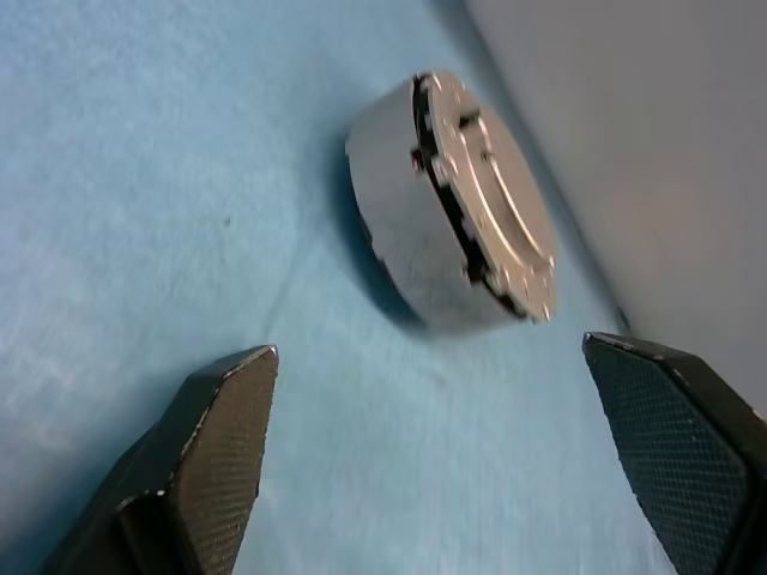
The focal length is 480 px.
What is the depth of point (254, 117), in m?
0.129
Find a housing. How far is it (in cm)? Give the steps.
Position in the image: (408, 228)
Endpoints: (395, 87), (503, 323)
Apparent size = sqrt((503 - 395)^2 + (323 - 87)^2) = 260 px
True size: about 8.0 cm
Depth = focal length * true size / apparent size = 480 * 8.0 / 260 = 14.8 cm
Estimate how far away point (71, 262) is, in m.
0.084
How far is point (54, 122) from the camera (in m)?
0.088
